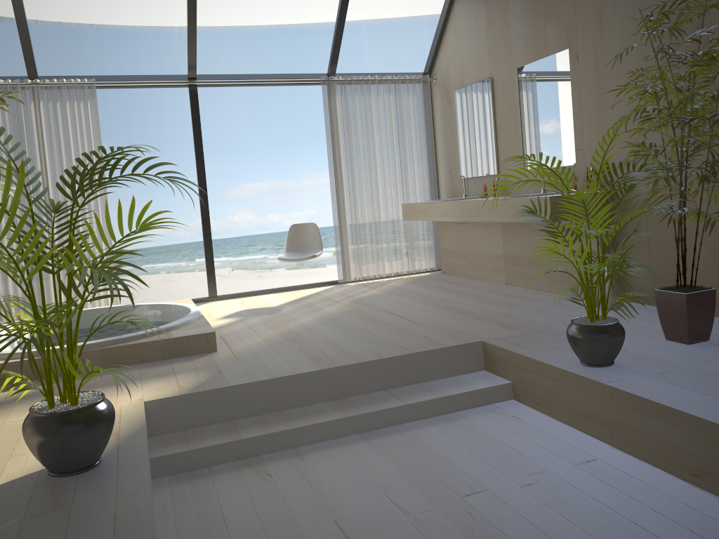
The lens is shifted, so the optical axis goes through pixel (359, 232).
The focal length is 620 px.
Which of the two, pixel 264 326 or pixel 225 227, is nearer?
pixel 264 326

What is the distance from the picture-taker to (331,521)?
220cm

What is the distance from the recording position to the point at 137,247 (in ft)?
50.4

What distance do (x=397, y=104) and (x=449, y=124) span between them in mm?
586

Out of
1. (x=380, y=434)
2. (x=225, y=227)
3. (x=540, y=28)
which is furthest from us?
(x=225, y=227)

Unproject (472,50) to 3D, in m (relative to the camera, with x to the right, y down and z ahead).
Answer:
(1.06, -1.72, 5.85)

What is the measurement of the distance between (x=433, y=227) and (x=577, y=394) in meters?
3.89

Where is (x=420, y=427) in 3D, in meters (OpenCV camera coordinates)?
(0.30, 0.95, 3.01)

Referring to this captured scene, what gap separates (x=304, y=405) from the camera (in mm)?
3183

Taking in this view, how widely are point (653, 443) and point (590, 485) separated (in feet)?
1.05

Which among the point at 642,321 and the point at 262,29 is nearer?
the point at 642,321

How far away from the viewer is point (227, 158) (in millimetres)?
16049

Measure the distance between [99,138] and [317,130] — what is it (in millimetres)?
11186

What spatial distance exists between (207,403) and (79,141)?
339 cm

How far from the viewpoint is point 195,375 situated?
130 inches

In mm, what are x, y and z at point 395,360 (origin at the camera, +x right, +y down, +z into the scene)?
(195, 692, 3356)

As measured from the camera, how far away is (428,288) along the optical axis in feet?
18.4

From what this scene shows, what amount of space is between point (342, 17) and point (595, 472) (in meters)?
4.67

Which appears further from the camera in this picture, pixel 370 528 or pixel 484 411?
pixel 484 411

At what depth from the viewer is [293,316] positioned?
4812mm

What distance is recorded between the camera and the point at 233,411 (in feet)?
10.0

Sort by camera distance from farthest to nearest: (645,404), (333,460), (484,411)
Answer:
(484,411)
(333,460)
(645,404)

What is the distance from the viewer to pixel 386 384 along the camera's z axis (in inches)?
131
